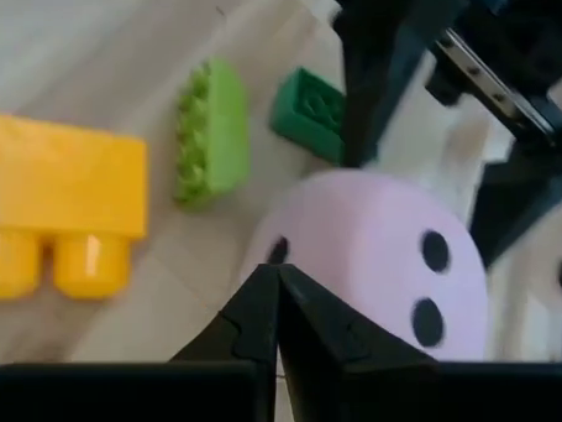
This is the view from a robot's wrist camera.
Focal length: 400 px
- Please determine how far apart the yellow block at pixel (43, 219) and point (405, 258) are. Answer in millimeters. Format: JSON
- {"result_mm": 122}
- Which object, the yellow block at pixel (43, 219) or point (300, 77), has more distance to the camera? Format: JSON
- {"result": "point (300, 77)"}
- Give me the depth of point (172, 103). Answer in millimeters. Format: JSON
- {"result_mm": 198}
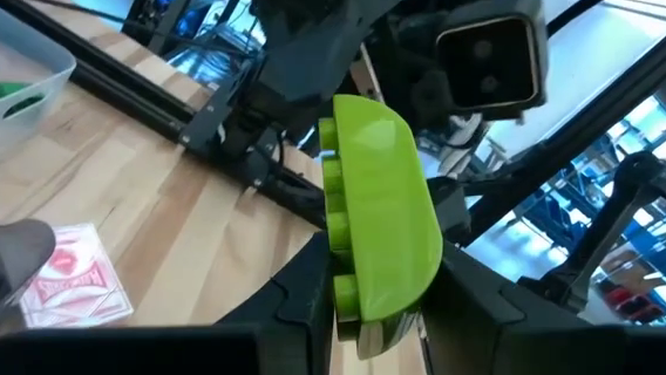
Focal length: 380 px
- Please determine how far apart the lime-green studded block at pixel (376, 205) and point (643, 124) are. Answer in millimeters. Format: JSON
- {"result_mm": 5773}
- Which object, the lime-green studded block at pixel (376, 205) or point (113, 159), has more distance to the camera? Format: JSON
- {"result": "point (113, 159)"}
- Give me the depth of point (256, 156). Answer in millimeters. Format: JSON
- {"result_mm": 541}
